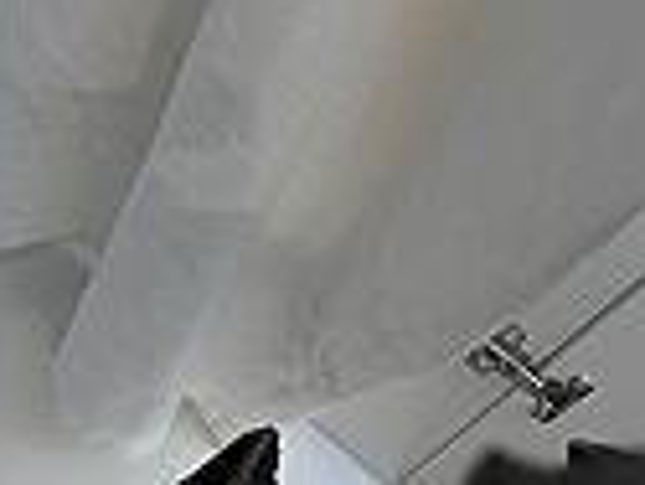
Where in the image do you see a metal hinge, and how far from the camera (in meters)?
[528,374], 0.360 meters

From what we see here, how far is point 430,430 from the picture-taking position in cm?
41.6

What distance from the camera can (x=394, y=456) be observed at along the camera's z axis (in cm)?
44.4

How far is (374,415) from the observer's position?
17.12 inches

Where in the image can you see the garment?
(332,193)

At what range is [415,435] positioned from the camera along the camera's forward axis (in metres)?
0.425

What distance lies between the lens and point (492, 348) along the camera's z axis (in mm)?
363
